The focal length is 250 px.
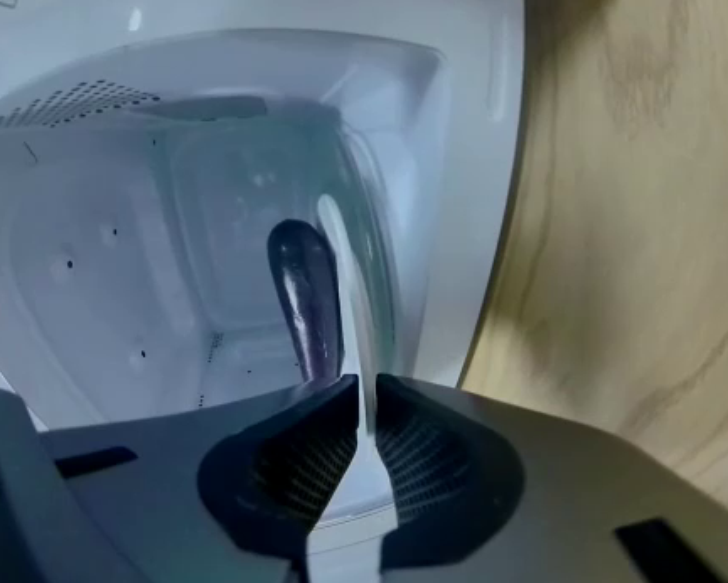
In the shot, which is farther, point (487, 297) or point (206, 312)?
point (206, 312)

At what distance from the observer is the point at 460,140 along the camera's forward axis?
6.3cm

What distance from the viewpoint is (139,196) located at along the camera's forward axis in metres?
0.181

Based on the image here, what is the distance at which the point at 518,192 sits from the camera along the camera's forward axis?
95 millimetres

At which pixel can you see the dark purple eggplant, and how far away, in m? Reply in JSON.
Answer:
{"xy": [304, 299], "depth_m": 0.133}

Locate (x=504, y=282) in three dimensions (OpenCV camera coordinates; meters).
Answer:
(0.069, -0.003, 0.116)

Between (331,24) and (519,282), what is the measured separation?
0.392 ft

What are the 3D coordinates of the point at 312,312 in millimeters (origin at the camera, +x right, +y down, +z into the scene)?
(-27, 11, 134)

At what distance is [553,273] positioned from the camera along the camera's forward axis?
89 millimetres

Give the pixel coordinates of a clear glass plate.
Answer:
(361, 248)

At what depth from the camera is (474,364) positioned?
151 millimetres

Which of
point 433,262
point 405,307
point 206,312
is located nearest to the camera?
point 433,262

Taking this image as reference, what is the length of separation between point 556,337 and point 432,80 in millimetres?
108

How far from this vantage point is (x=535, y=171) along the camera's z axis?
0.083 m

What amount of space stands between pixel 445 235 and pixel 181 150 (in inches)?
10.58

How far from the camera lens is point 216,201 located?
0.242 meters

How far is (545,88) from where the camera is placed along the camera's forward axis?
0.064 metres

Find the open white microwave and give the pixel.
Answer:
(157, 4)

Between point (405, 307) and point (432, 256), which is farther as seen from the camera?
point (405, 307)

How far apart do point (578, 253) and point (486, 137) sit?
0.055m
